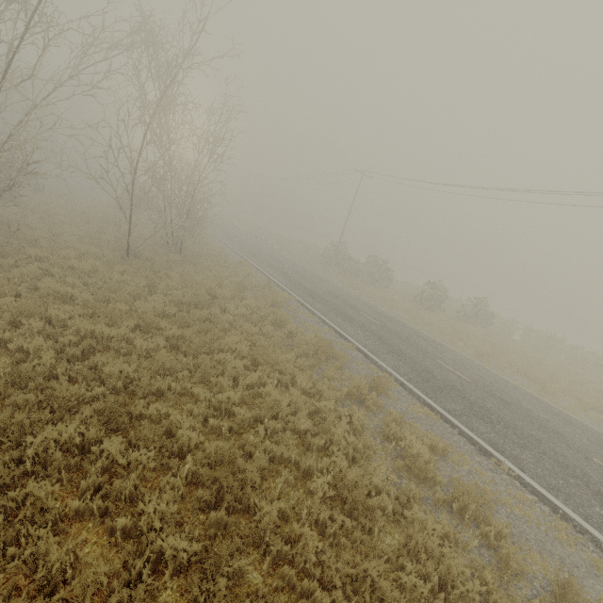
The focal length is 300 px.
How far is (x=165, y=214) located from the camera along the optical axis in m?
19.5

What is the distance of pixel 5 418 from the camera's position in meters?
4.59

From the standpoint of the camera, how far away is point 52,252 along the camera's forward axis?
1434cm

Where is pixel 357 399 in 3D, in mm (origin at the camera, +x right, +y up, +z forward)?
(1675, -2942, 9008)

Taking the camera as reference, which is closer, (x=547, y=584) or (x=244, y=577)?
(x=244, y=577)

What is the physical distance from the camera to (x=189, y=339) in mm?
9367

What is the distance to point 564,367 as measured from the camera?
20000 mm

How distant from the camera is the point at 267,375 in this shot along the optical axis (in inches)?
356

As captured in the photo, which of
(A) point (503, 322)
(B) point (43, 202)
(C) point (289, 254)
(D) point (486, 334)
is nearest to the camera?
(D) point (486, 334)

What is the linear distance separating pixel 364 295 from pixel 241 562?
78.2 ft

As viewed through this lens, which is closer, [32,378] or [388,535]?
[388,535]

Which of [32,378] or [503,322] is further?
[503,322]

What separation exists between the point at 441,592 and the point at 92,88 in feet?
68.2

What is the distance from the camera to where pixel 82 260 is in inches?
552

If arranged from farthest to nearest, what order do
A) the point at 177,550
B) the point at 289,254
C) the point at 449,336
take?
the point at 289,254
the point at 449,336
the point at 177,550

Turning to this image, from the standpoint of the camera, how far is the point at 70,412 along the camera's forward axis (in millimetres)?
5988

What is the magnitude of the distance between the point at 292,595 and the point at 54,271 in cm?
1294

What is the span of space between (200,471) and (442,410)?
7686 mm

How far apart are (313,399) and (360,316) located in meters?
10.4

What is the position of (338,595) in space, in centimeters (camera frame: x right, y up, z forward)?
(50, -394, 403)
